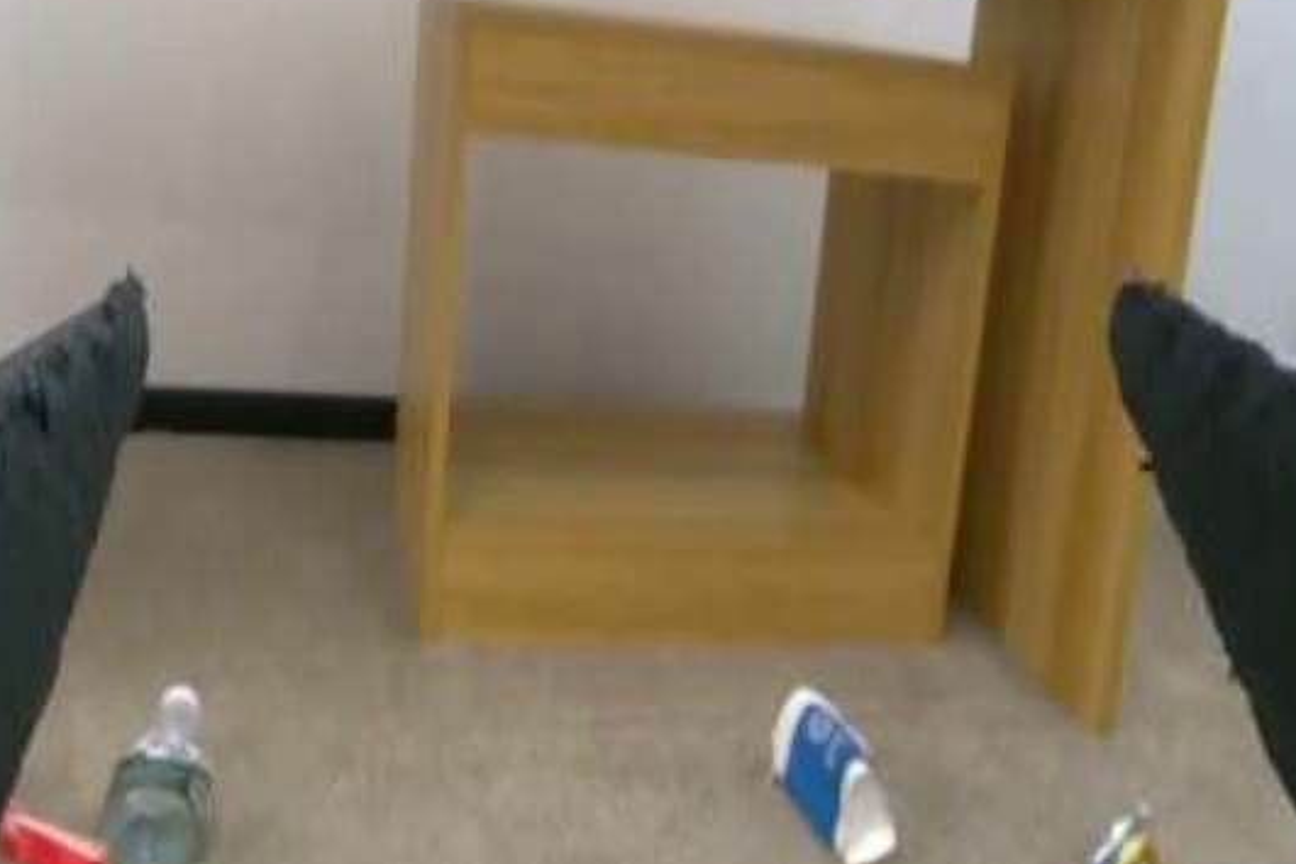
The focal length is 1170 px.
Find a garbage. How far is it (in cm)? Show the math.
Pixel: (826, 777)
Opposite edges: (795, 805), (867, 754)
Size in the image = sqrt((867 - 795)^2 + (805 - 754)^2) = 88 px
Real size ≈ 7.5 cm
Distance from the camera = focal length * real size / size in the image = 1170 * 7.5 / 88 = 99.7 cm
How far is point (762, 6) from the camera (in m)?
1.64
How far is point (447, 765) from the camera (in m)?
1.00
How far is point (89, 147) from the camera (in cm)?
149.7
